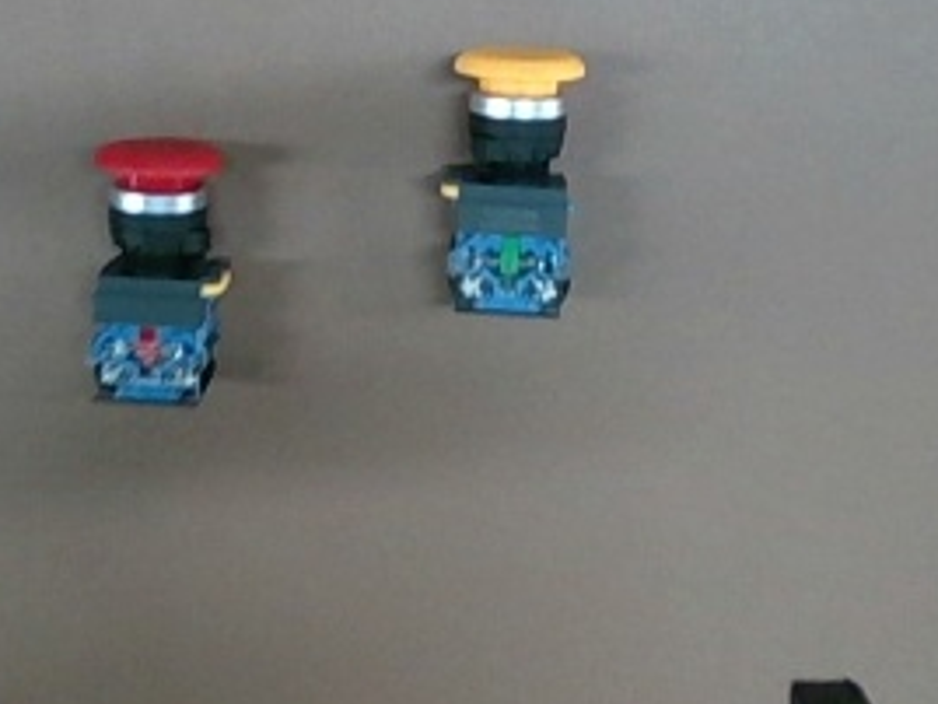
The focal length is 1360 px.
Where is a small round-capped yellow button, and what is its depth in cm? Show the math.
Pixel: (516, 71)
Edge pixels: (456, 71), (586, 71)
Size in the image = 586 − 456 = 130 px
Actual size ≈ 3.8 cm
Distance = focal length × actual size / size in the image = 1360 × 3.8 / 130 = 39.8 cm
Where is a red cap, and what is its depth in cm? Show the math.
Pixel: (148, 166)
Edge pixels: (99, 166), (222, 166)
Size in the image = 222 − 99 = 123 px
Actual size ≈ 3.6 cm
Distance = focal length × actual size / size in the image = 1360 × 3.6 / 123 = 39.8 cm
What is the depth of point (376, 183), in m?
0.43
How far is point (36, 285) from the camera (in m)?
0.44
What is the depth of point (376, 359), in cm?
43.9
